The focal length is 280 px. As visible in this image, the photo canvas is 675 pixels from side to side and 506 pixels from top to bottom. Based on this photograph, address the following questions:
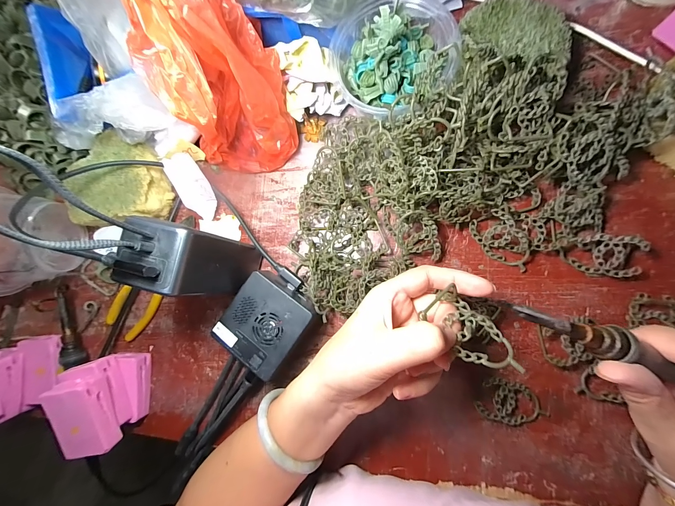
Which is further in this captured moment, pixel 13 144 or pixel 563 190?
pixel 13 144

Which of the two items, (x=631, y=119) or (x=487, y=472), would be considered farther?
(x=487, y=472)

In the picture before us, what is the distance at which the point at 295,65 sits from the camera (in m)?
0.27

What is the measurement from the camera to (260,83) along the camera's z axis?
0.23 metres

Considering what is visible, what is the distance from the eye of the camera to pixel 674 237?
0.26 m

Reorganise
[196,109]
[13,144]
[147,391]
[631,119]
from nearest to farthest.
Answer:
[196,109]
[631,119]
[147,391]
[13,144]

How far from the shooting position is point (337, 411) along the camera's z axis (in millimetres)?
207

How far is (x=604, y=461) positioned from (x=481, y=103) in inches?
13.07

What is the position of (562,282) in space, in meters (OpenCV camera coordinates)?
(0.217, 0.029, 0.273)

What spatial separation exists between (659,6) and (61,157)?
0.69 meters

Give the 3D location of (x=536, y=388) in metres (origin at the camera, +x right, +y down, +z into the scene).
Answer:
(0.188, 0.128, 0.267)

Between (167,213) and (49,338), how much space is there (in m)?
0.19

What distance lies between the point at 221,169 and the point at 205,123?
0.465 ft

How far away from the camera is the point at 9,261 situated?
30.8cm

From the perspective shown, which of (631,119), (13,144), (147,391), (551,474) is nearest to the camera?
(631,119)

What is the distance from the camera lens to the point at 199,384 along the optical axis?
31.9 centimetres

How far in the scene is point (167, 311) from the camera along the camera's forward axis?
1.095 ft

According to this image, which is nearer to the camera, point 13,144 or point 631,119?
point 631,119

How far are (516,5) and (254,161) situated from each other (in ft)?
0.96

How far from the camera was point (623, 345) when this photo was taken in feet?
0.53

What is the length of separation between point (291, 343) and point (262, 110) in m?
0.21

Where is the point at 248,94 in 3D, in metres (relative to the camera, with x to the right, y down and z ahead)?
(-0.074, -0.132, 0.235)

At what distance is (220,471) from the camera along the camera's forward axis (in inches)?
9.61
